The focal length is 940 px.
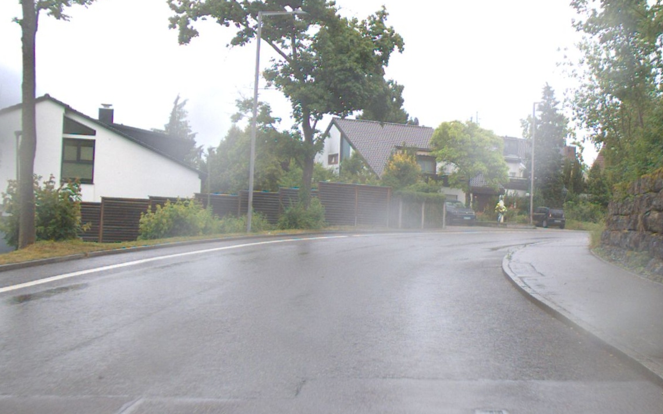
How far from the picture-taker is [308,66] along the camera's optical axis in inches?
1608

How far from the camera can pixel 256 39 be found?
136 ft

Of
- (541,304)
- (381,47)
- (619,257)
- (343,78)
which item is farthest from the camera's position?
(381,47)

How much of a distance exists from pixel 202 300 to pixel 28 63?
35.8ft

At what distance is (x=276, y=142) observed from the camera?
41.6 metres

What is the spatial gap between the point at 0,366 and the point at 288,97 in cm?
3341

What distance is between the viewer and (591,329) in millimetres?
10272

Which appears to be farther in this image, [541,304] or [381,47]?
[381,47]

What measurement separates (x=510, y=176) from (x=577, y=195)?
14753 millimetres

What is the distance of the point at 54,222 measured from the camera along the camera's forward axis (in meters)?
23.5

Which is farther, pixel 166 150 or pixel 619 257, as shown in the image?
pixel 166 150

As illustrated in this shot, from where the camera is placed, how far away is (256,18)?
4035 cm

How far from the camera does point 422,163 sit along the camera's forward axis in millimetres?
59523

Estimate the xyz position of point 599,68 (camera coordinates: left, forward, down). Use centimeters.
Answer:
(-812, 2777, -400)

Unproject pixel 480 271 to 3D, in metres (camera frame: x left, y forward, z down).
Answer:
(-3.05, 19.08, 1.27)

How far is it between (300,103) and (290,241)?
1185 centimetres

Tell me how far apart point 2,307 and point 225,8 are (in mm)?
30202

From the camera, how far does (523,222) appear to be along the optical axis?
6174cm

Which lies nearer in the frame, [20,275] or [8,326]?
[8,326]

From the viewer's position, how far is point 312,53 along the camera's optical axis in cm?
4064

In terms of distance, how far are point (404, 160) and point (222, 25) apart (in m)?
19.5

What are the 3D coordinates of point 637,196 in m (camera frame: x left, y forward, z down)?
(-7.66, 23.01, -0.25)

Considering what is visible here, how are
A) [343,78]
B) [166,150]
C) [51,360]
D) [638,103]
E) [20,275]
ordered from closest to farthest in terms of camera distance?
[51,360] → [20,275] → [638,103] → [343,78] → [166,150]
